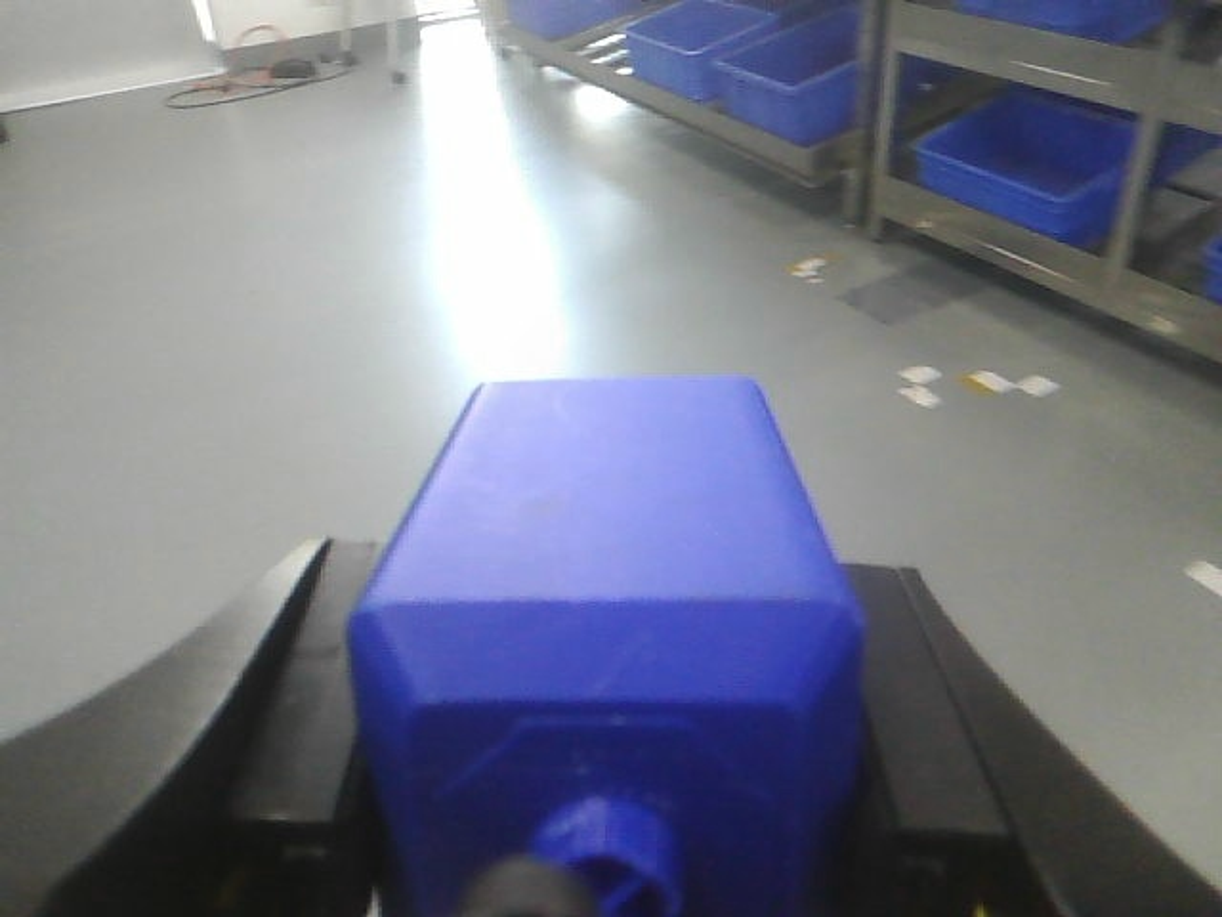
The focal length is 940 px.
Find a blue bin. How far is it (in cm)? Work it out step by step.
Position in the image: (604, 631)
Endpoints: (350, 647), (860, 647)
Size in pixels = 860 - 350 = 510 px
Actual size ~ 4.2 cm
Depth = focal length * actual size / size in pixels = 940 * 4.2 / 510 = 7.7 cm
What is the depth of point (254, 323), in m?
2.244
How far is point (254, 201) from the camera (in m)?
2.877
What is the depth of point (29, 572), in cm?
157.0
